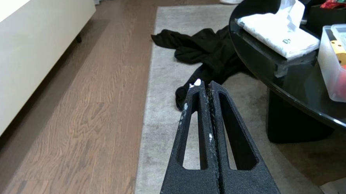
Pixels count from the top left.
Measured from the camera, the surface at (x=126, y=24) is 6 ft away.
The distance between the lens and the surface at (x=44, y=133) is 3 ft.
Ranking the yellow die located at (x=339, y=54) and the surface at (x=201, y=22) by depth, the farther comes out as the surface at (x=201, y=22).
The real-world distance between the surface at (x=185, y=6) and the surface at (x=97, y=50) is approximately 3 ft.
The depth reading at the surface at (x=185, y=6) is 6 ft.
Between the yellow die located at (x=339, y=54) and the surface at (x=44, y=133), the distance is 3 ft.
